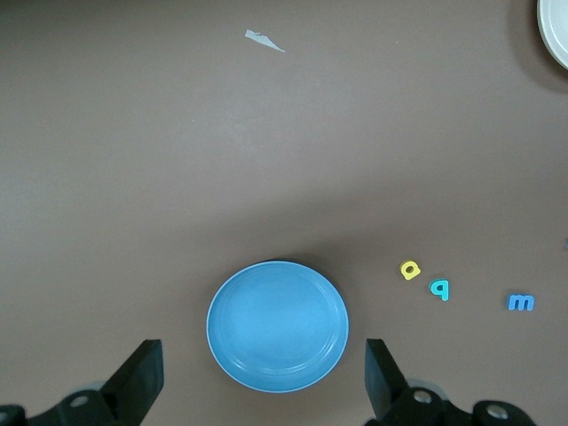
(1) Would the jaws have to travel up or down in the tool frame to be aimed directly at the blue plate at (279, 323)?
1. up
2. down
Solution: 2. down
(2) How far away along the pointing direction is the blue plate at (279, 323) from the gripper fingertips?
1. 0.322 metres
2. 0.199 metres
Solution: 1. 0.322 metres
